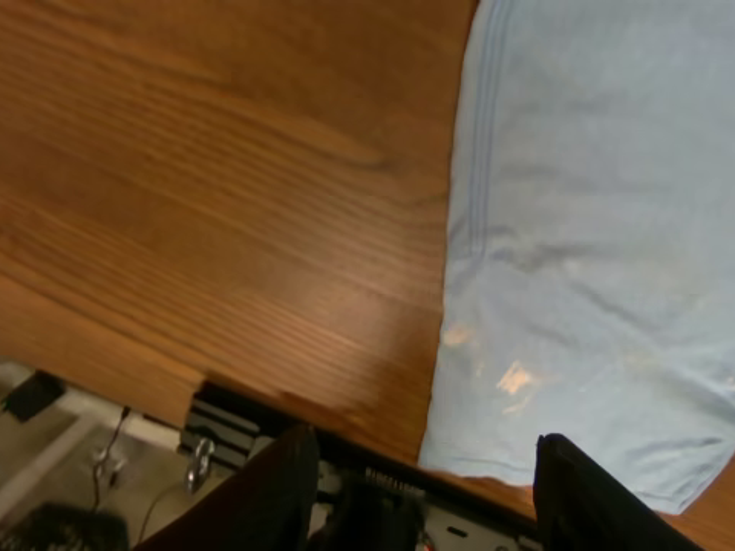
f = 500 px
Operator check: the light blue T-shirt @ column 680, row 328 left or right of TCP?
right
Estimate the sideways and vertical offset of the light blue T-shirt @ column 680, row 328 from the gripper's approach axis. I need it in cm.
14.9 cm to the right, 8.4 cm down
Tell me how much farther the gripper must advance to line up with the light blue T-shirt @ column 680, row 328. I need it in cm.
approx. 18.0 cm
